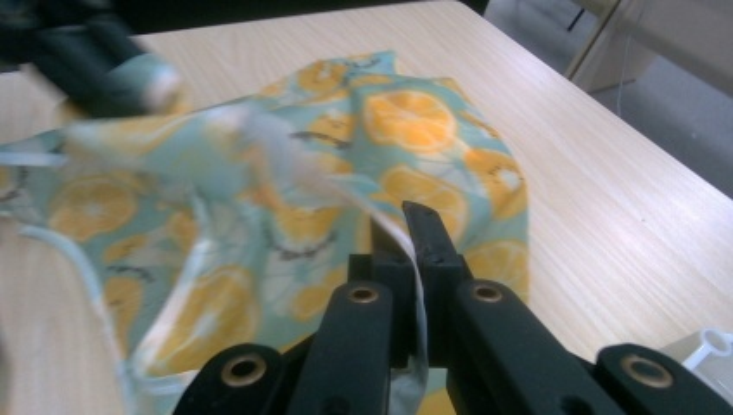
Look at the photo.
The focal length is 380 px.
How far is the surface at <97, 66> from where the picture was taken? About 12.9 centimetres
please estimate depth for the surface at <697, 137> About 160.9 centimetres
Looking at this photo, is the surface at <140, 381> or the white strap at <398, 232> farther from where the picture was taken? The surface at <140, 381>
